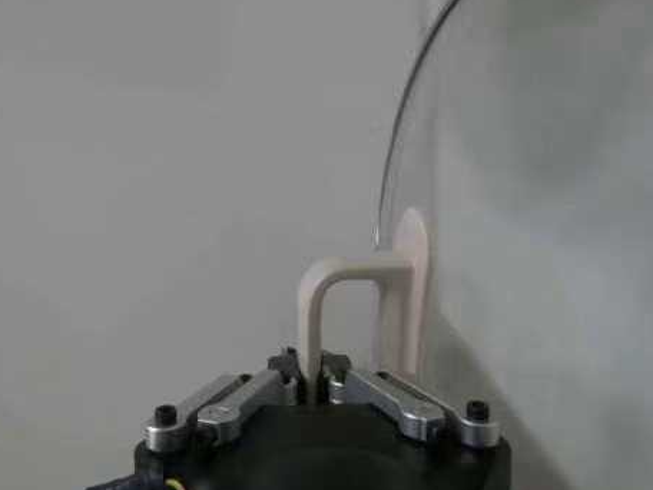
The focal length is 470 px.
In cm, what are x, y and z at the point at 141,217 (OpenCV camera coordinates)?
(-21.1, -3.2, 51.6)

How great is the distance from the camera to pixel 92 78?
48.6 centimetres

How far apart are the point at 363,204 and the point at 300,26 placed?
0.673ft

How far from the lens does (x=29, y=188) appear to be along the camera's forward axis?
0.49 metres

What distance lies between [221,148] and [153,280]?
0.561 ft

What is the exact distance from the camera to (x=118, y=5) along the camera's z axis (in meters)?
0.48

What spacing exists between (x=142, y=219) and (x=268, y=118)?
0.597 ft

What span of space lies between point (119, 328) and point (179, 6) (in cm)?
36.8

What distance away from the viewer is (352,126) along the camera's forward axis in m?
0.53

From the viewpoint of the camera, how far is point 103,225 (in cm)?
51.2

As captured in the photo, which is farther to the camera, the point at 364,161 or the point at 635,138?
the point at 364,161

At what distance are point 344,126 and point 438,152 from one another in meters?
0.11

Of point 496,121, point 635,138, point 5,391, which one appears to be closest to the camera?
point 635,138

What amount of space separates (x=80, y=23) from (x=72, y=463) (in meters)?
0.53

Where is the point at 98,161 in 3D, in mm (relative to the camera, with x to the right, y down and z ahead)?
(-253, -93, 499)

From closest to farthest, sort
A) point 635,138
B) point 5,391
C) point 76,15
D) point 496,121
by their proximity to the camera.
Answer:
point 635,138 → point 496,121 → point 76,15 → point 5,391

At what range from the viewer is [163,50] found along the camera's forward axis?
49.2 centimetres

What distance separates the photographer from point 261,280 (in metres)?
0.55

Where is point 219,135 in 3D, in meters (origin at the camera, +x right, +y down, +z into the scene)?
(-0.119, -0.121, 0.512)

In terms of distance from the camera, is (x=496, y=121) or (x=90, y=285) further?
(x=90, y=285)

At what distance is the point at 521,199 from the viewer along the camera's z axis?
1.136ft

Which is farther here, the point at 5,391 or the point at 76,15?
the point at 5,391

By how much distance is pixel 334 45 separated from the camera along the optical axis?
51.5 cm
